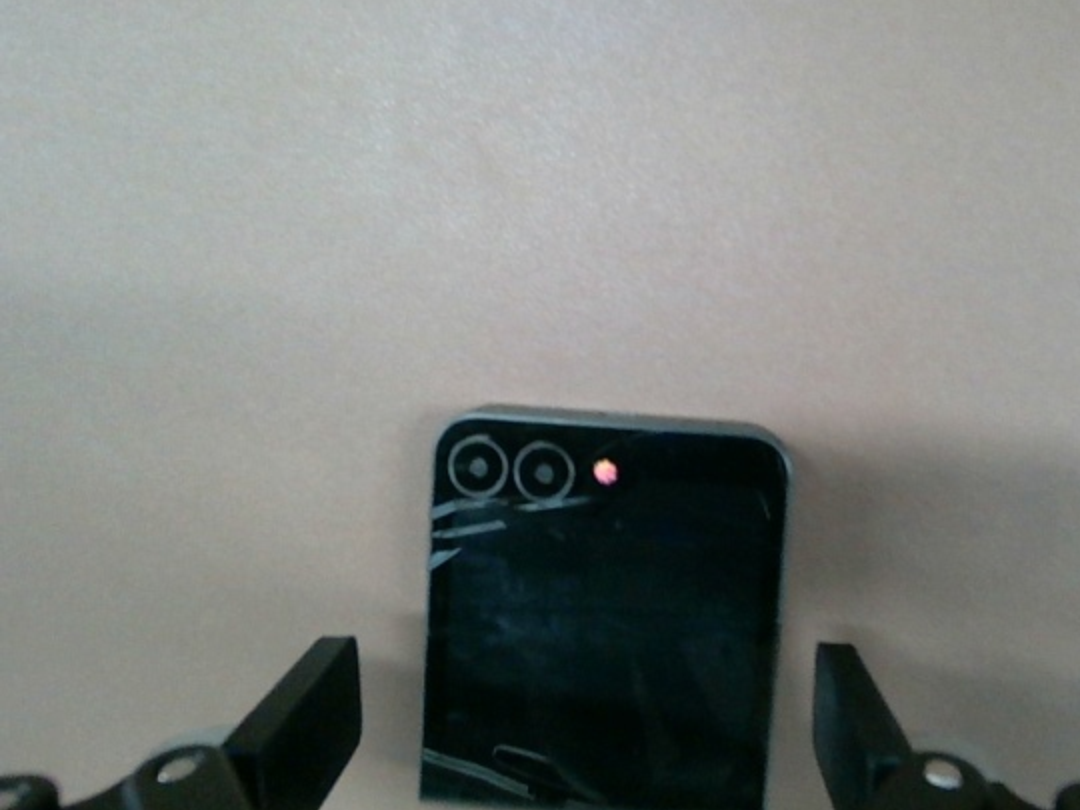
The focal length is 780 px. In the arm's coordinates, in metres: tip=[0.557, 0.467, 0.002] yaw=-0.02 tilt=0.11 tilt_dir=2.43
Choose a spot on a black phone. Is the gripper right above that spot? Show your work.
Black phone: at (599, 617)
Going straight down, the gripper lands at: (593, 660)
Error right in the picture ≈ 0.002 m
Error up in the picture ≈ 0.011 m
Picture right, in the arm's axes = (cos(yaw), sin(yaw)) = (cos(-0.02), sin(-0.02)) = (1.000, -0.020)
Picture up, in the arm's axes = (-sin(yaw), cos(yaw)) = (0.020, 1.000)
Move = error right × picture right + error up × picture up = 0.002 × (1.000, -0.020) + 0.011 × (0.020, 1.000) = (0.002, 0.011) m
Goal = tip + move = (0.557, 0.467) + (0.002, 0.011) = (0.559, 0.478) m
Distance to move = √(0.002² + 0.011²) = 0.011 m
Lined up (within 0.02 m)? 0.011 < 0.02, so yes
